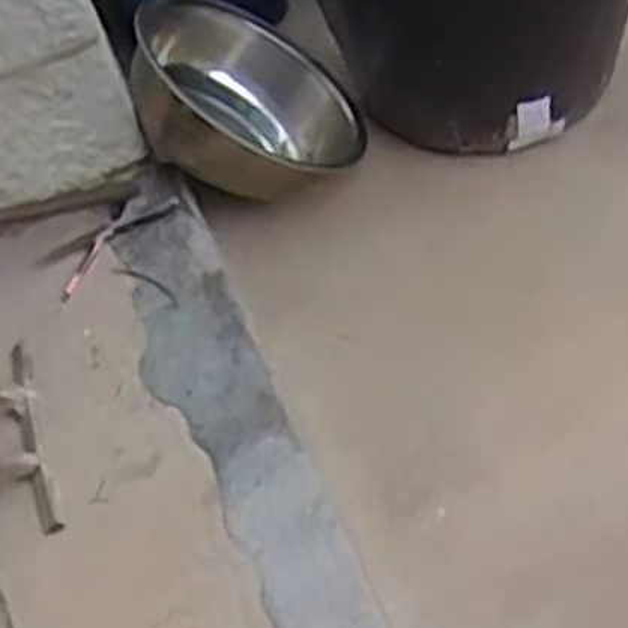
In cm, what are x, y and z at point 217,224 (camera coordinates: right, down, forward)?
(-12.9, -12.1, 162.6)

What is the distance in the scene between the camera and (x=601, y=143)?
166.8cm

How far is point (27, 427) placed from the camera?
1.487 m

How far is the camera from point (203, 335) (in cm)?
152.5

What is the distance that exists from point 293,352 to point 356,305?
0.108 m

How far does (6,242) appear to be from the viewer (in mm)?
1627

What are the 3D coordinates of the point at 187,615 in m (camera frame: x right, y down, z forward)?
(-0.132, 0.316, 1.306)

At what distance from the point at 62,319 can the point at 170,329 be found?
147mm

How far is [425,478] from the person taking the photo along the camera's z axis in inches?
57.83

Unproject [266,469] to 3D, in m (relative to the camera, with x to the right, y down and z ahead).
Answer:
(-0.052, 0.176, 1.393)

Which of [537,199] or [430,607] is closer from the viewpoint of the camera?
[430,607]

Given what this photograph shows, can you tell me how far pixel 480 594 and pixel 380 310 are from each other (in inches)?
14.92

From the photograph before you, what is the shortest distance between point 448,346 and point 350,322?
0.426 ft

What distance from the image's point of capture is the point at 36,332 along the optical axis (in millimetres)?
1573

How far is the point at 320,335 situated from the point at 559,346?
1.025ft

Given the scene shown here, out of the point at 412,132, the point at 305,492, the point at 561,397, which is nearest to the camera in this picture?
the point at 305,492

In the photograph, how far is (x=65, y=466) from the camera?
1.455 metres

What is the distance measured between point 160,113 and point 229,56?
0.730 feet

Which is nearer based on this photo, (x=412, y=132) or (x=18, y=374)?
(x=18, y=374)

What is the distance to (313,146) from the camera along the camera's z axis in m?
1.785

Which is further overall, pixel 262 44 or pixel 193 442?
pixel 262 44

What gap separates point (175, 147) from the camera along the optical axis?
1602 mm

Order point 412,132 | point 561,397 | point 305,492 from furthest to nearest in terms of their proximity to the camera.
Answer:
point 412,132 > point 561,397 > point 305,492
